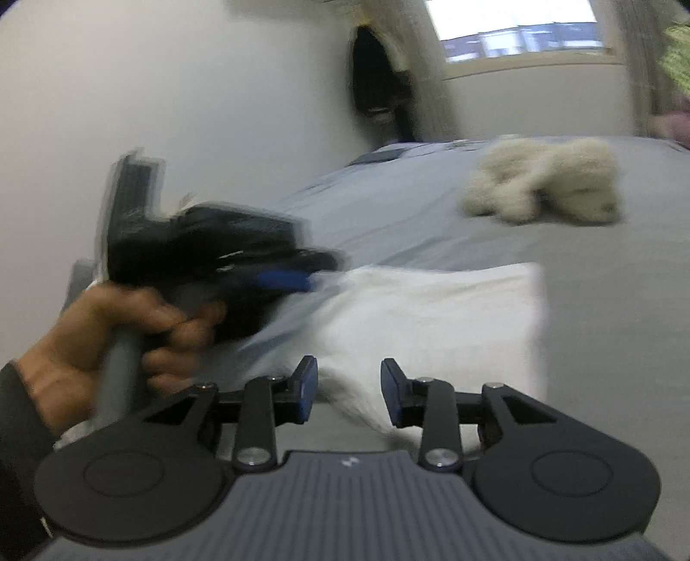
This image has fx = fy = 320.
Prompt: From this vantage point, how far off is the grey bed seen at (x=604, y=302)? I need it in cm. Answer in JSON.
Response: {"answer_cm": 21.1}

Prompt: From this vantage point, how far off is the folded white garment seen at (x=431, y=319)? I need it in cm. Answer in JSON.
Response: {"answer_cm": 25.1}

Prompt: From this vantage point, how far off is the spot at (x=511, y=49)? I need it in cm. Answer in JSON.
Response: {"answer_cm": 170.3}

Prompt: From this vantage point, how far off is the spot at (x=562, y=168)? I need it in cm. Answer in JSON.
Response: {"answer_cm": 32.2}

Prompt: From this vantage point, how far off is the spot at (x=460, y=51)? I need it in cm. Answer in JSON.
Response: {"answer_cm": 193.9}

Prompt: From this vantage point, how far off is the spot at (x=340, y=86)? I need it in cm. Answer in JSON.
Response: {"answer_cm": 210.9}

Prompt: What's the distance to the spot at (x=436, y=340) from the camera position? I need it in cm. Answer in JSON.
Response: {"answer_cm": 23.1}

